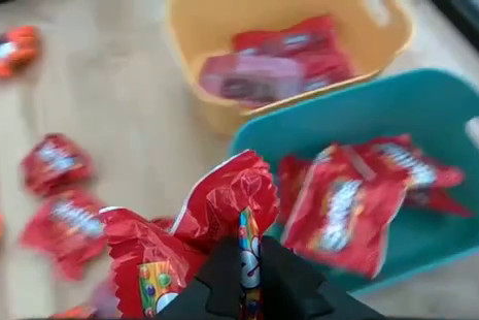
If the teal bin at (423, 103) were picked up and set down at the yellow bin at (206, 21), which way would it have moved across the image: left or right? left
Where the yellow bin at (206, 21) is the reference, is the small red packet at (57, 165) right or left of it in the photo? left
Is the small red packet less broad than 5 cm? no
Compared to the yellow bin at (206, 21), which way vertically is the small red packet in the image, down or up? down
